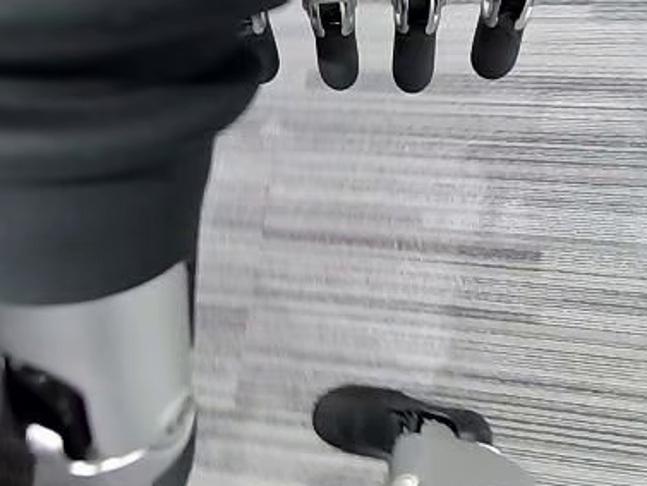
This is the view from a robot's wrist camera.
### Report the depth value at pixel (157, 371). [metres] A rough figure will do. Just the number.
0.10

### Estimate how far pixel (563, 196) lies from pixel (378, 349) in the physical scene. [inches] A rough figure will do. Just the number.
11

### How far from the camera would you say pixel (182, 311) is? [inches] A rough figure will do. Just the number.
4

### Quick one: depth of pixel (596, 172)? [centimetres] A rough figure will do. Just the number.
58

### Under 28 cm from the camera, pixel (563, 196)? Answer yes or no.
No.

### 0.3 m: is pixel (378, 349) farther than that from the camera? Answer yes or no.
Yes.

